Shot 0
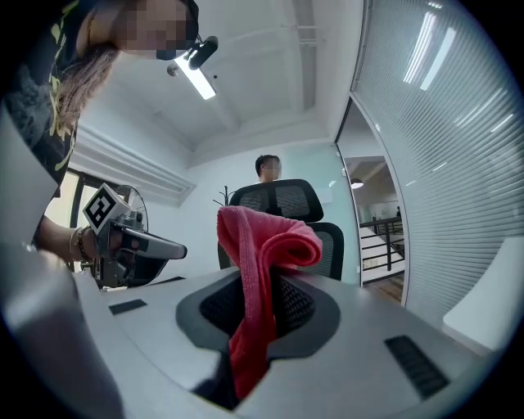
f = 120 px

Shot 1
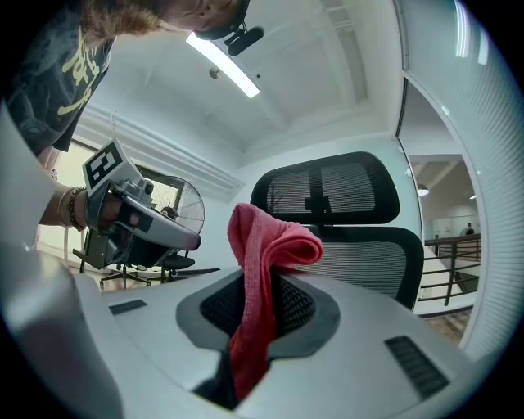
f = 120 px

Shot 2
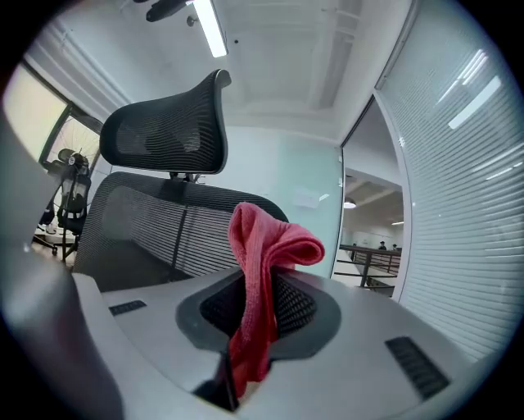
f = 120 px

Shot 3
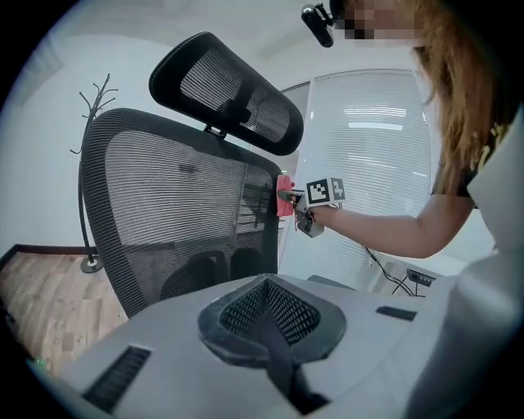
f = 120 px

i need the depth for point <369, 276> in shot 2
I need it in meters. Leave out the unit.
1.35

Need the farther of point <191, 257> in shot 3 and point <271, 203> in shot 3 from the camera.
point <271, 203> in shot 3

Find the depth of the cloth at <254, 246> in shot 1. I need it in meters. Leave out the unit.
0.09

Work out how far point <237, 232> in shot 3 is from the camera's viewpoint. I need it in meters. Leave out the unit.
0.32

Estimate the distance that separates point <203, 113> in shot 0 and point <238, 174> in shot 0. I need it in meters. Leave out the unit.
1.53

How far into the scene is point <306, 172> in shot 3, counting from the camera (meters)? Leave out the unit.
1.12

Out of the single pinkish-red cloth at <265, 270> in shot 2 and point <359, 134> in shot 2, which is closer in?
single pinkish-red cloth at <265, 270> in shot 2

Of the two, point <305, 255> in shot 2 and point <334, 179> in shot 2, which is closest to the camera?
point <305, 255> in shot 2

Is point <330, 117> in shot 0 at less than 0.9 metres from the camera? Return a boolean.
false

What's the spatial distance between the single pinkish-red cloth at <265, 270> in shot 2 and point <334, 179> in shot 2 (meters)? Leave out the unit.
1.70

